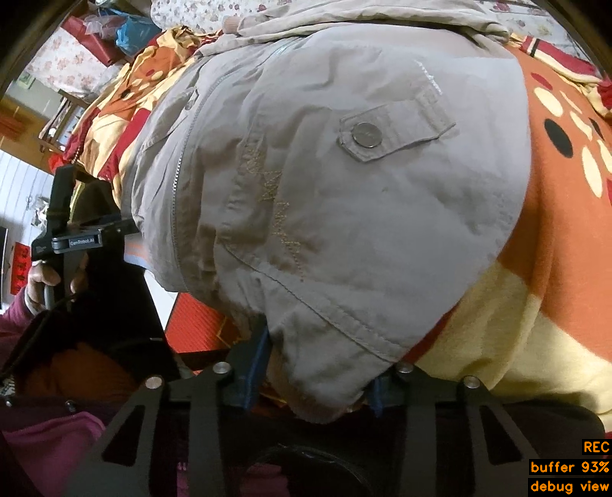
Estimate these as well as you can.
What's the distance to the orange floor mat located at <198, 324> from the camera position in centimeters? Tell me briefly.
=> About 70.6 cm.
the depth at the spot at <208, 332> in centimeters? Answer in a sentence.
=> Its depth is about 67.8 cm.
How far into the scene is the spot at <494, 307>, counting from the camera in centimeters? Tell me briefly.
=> About 9.6 cm.
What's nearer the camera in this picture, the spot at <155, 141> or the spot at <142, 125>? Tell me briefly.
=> Closer: the spot at <155, 141>
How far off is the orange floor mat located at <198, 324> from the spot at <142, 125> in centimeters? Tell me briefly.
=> Around 62.0 cm.
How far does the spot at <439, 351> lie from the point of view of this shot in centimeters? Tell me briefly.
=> Somewhere near 10.5 cm.
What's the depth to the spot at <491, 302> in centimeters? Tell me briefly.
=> Looks like 9.8 cm.
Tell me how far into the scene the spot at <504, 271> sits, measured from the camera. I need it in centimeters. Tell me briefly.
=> 9.7 cm, roughly.
